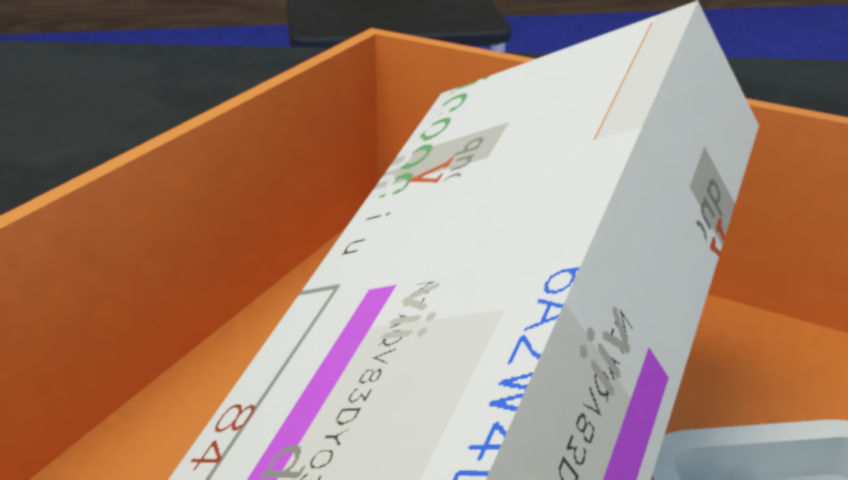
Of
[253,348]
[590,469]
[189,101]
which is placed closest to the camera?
[590,469]

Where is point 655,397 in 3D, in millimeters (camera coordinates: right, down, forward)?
(45, 31, 171)

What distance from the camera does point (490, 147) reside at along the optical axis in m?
0.221

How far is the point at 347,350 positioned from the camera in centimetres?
18.4

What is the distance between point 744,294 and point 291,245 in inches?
6.33

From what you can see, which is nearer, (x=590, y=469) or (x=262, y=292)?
(x=590, y=469)

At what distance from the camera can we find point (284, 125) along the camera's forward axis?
0.967ft

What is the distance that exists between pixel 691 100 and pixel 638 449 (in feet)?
0.281

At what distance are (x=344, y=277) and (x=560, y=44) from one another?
2972 millimetres

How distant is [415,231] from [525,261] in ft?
0.146

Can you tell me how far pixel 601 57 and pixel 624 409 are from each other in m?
0.100

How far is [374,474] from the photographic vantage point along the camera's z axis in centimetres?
14.6

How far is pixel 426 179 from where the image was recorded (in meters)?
0.228

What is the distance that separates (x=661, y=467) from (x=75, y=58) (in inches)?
17.16

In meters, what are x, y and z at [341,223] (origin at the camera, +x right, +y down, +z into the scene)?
(-0.032, -0.007, 0.346)

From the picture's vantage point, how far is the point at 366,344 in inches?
7.12

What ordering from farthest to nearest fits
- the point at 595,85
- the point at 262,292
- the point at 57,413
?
the point at 262,292 → the point at 57,413 → the point at 595,85

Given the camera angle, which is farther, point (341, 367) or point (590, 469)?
point (341, 367)

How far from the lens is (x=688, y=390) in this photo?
268 millimetres

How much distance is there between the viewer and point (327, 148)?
32.2 centimetres

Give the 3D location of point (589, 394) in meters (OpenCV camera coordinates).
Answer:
(0.029, 0.027, 0.154)

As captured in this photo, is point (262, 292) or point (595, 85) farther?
point (262, 292)

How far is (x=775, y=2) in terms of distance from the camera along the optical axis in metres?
3.466
